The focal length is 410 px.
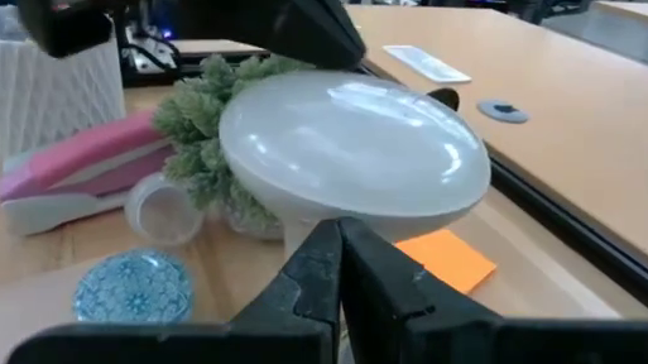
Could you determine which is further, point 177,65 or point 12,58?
point 177,65

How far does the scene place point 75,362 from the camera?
3.3cm

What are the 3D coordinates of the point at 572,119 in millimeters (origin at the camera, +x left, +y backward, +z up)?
(-379, -645, 96)

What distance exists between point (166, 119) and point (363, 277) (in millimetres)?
231

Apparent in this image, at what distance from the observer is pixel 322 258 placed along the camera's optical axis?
0.263ft

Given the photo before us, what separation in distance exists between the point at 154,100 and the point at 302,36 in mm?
381

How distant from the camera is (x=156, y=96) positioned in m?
0.507

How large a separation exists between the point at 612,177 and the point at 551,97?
9.72 inches

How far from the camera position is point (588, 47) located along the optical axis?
1.058 metres

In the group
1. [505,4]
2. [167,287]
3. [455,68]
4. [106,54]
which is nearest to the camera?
[167,287]

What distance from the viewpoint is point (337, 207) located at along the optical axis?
0.122 metres

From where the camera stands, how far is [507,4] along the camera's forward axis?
9.203 feet

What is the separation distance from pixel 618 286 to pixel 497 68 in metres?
0.553

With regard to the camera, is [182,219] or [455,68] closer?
[182,219]

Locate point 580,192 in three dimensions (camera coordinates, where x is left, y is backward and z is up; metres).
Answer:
(-0.284, -0.471, -0.012)

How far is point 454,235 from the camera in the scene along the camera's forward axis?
36.5cm

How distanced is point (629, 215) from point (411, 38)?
589mm

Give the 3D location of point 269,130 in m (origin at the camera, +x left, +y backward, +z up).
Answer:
(0.019, -0.144, 0.018)

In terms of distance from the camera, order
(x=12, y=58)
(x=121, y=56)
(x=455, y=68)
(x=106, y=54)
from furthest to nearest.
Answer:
(x=455, y=68) > (x=121, y=56) > (x=106, y=54) > (x=12, y=58)

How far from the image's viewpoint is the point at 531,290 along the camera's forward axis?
333 millimetres

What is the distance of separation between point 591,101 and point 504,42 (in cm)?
32.1

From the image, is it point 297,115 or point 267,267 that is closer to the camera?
point 297,115

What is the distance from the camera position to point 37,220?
0.291 metres
